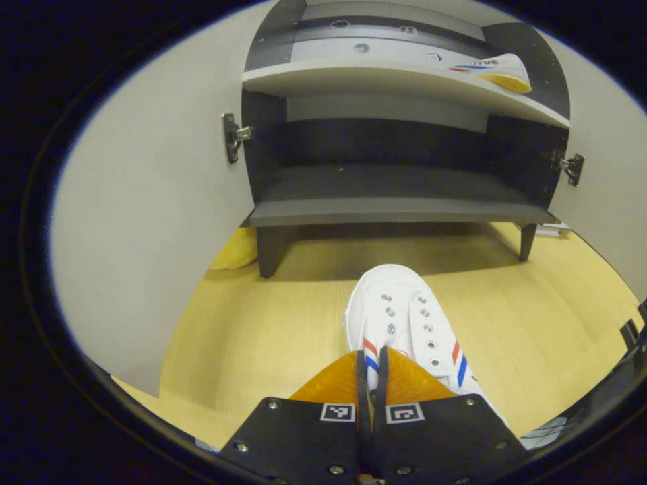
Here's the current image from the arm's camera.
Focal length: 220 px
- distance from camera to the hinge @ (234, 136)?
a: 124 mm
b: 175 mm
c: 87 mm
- b
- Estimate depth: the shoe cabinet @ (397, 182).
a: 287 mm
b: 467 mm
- a
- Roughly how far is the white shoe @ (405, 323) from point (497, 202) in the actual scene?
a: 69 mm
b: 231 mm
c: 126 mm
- b
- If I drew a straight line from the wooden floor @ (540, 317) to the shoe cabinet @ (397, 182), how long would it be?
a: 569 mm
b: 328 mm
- b
